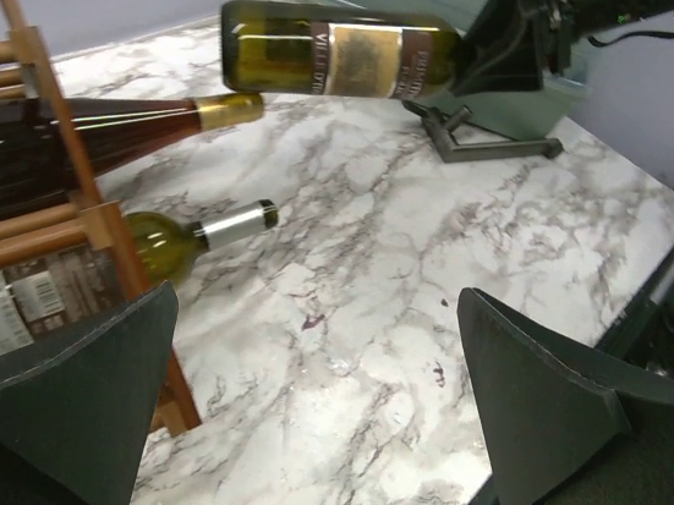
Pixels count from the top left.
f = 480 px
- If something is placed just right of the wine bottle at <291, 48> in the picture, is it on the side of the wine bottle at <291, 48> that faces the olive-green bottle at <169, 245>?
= no
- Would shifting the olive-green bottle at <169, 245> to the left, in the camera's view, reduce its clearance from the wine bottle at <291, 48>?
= no
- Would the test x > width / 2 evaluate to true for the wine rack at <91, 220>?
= no
